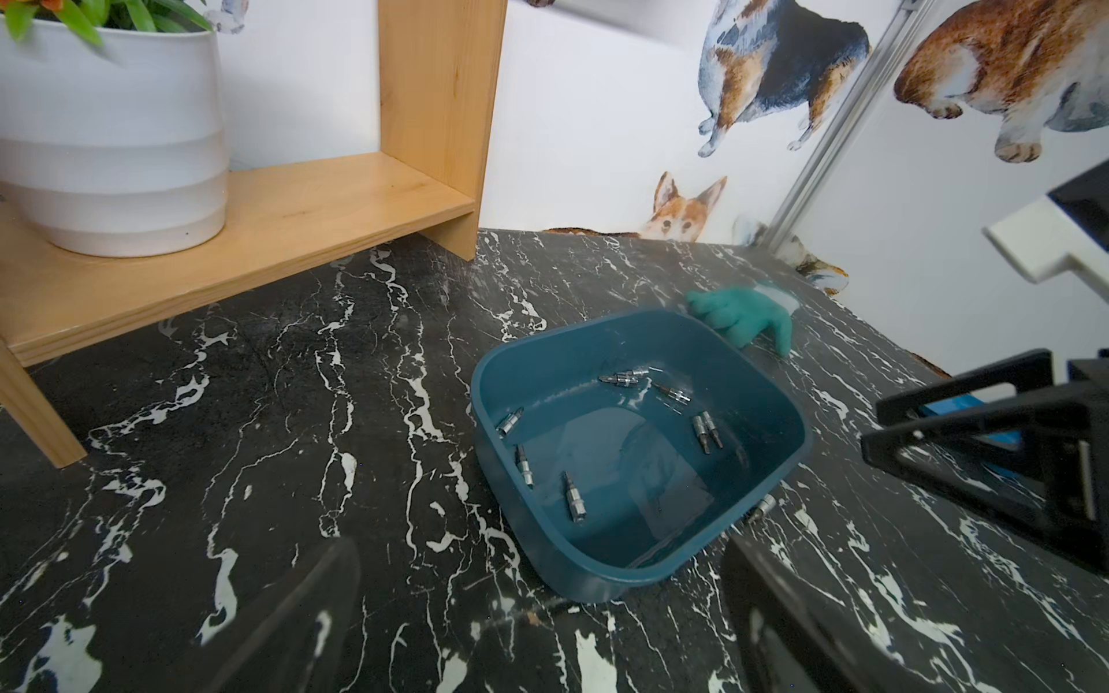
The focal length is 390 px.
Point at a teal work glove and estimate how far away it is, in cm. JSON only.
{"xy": [737, 311], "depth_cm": 50.7}
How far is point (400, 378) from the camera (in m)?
0.319
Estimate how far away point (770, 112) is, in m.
0.636
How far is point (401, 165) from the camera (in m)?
0.466
